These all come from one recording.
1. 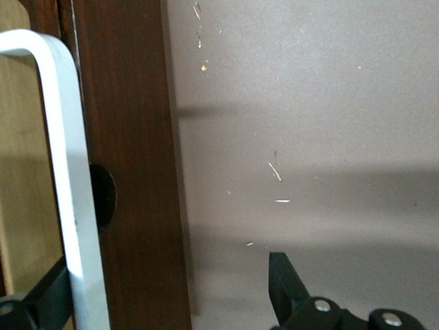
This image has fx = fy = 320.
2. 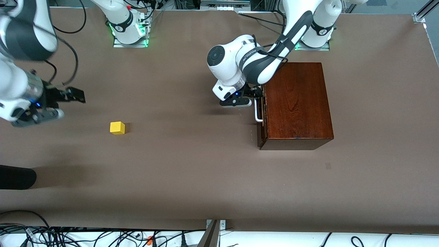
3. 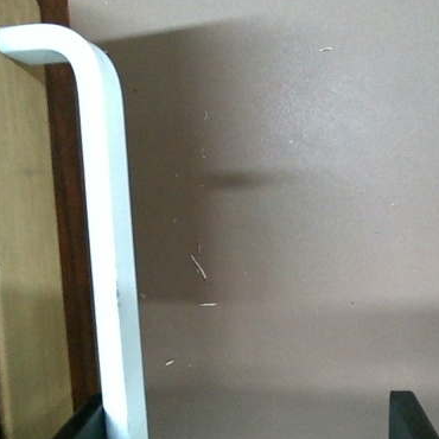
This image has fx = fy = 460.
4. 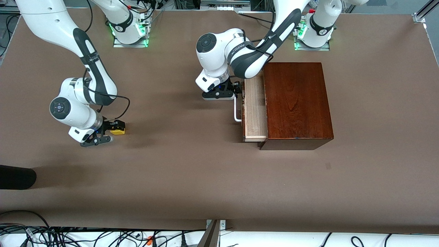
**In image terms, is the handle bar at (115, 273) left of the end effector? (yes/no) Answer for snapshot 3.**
yes

